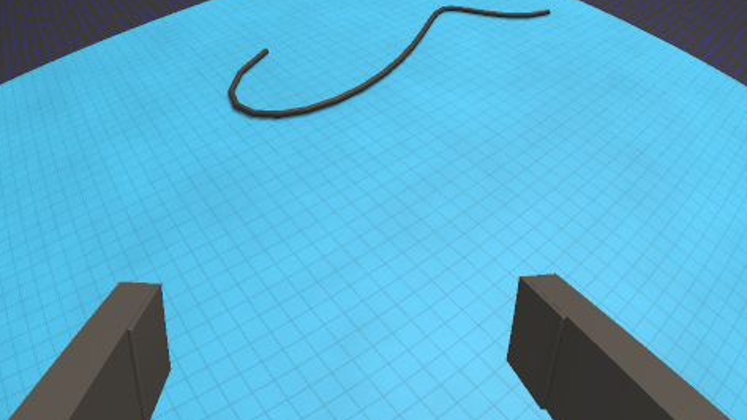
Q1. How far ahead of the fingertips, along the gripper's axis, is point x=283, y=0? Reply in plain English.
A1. 35.5 cm along the approach axis.

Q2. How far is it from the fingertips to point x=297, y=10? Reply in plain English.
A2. Something like 35.2 cm.

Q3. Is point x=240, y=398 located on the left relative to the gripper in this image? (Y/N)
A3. Y

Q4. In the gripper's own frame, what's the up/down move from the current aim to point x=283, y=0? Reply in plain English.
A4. Move 12.2 cm up.

